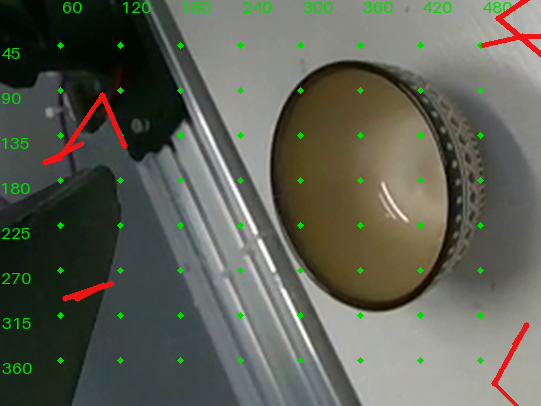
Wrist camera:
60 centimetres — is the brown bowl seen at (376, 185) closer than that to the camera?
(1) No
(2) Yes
(2) Yes
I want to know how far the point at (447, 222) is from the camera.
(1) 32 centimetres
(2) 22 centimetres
(1) 32 centimetres
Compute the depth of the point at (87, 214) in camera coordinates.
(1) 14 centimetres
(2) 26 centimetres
(1) 14 centimetres
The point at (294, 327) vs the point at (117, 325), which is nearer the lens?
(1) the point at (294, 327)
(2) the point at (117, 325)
(1) the point at (294, 327)
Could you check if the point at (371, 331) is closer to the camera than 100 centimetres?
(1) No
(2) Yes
(2) Yes
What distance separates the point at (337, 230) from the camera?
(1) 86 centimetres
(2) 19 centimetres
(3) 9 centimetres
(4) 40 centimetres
(4) 40 centimetres
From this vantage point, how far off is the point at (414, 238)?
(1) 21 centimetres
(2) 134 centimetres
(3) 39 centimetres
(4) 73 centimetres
(3) 39 centimetres
